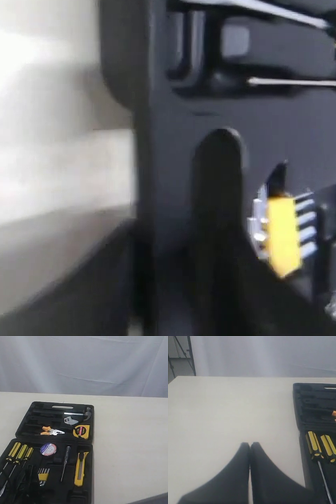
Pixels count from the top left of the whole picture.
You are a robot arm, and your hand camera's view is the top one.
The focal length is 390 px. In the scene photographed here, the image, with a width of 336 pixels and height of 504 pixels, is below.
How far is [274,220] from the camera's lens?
151 mm

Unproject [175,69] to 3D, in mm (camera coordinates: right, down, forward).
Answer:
(2, -31, 125)

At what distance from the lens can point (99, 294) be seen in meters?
0.075

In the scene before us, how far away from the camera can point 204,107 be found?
0.118m

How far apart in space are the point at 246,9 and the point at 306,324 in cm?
10.3

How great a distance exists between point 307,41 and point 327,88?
2.5cm

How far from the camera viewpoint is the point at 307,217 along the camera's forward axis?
18.2cm

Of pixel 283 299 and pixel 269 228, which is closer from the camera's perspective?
pixel 283 299

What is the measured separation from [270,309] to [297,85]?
10.7cm

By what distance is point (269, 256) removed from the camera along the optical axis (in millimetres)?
150

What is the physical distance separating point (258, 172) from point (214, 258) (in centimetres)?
4.1

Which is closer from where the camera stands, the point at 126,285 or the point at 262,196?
the point at 126,285

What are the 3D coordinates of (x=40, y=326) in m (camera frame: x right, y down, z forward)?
(-0.019, 0.024, 0.062)

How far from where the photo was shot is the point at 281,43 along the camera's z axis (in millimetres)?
146

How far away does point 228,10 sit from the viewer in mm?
129

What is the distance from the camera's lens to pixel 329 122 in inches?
6.70

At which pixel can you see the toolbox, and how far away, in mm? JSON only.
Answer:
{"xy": [289, 127], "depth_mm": 150}

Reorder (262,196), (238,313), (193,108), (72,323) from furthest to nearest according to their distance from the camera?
(262,196)
(193,108)
(238,313)
(72,323)
